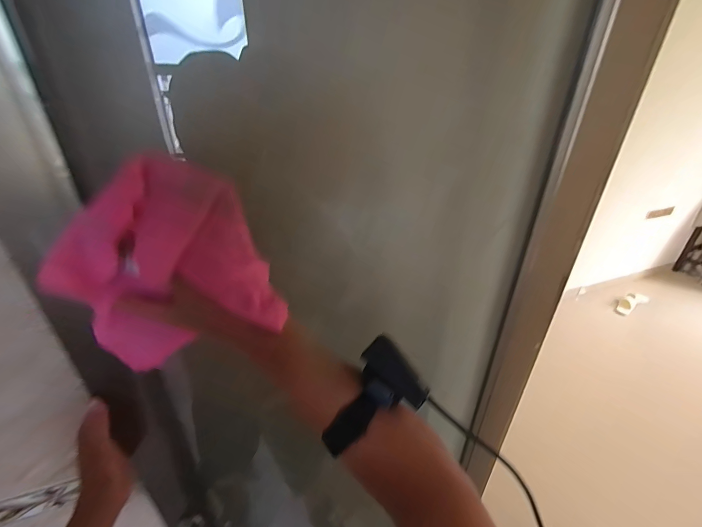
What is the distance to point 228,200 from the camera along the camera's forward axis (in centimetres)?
30.2

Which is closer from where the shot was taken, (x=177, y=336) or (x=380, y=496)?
(x=380, y=496)

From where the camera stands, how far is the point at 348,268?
1.03m

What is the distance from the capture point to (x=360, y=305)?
105.6 cm

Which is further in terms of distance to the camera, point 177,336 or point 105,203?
point 177,336

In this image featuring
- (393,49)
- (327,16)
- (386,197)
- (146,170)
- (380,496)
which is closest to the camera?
(146,170)

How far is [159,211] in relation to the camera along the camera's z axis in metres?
0.29

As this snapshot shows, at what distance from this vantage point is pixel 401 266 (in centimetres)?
104.8

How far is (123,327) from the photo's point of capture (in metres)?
0.34

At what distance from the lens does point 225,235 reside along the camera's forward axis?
0.31 m

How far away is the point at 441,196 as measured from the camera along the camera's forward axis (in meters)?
0.99

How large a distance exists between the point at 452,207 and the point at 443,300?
11.25 inches

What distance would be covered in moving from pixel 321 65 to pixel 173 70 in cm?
37.7

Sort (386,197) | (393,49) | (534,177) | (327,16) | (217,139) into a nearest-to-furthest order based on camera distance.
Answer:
(534,177), (217,139), (327,16), (393,49), (386,197)

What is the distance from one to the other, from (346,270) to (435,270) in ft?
0.92

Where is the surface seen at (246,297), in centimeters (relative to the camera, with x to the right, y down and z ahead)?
(-10.4, 3.3, 32.8)

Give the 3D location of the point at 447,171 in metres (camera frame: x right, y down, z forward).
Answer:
(0.281, -0.267, 0.964)

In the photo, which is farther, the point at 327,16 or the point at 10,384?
the point at 327,16

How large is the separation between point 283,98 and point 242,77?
0.12 m

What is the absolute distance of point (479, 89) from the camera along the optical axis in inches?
34.29

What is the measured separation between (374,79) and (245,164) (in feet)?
1.31

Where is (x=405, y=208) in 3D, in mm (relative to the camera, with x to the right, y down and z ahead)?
(166, -167, 1006)

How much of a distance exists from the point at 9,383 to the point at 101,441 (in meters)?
0.18
